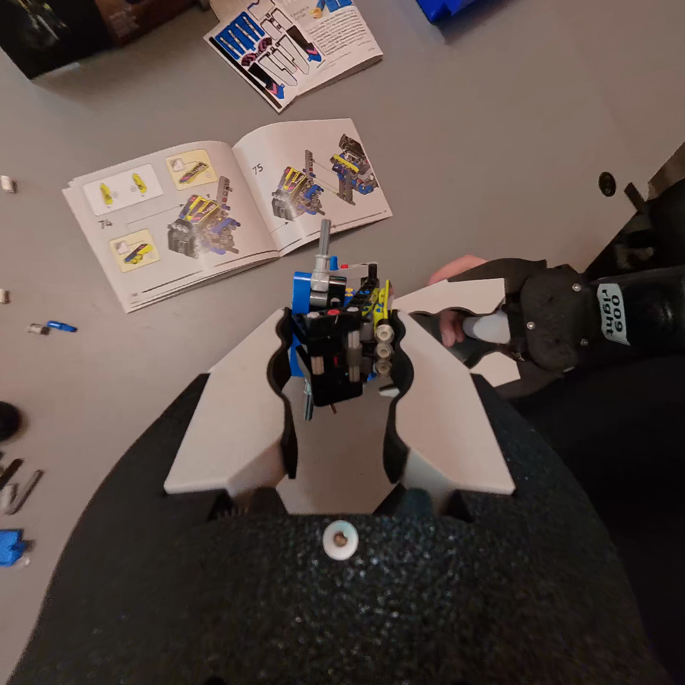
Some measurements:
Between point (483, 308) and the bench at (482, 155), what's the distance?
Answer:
Approx. 248 millimetres.
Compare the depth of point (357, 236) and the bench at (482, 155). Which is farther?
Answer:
The bench at (482, 155).
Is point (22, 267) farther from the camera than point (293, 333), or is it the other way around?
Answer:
Point (22, 267).
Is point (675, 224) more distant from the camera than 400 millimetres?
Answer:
Yes.
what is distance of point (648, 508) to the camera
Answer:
Approx. 212 millimetres.
